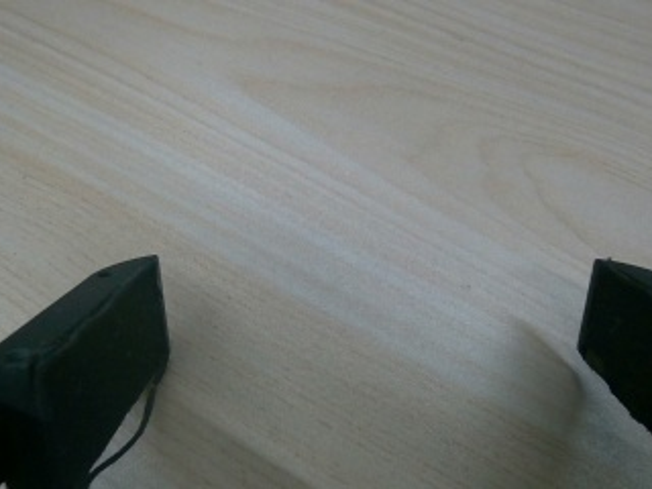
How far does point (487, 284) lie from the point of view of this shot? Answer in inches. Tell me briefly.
Maybe 4 inches.
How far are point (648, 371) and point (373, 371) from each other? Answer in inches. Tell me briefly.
It comes to 2 inches.
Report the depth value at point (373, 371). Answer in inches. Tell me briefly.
Looks like 4 inches.
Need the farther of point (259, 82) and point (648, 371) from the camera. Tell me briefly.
That would be point (259, 82).
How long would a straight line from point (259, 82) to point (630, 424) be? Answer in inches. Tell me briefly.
It comes to 5 inches.
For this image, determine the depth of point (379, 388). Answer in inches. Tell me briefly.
I'd estimate 4 inches.
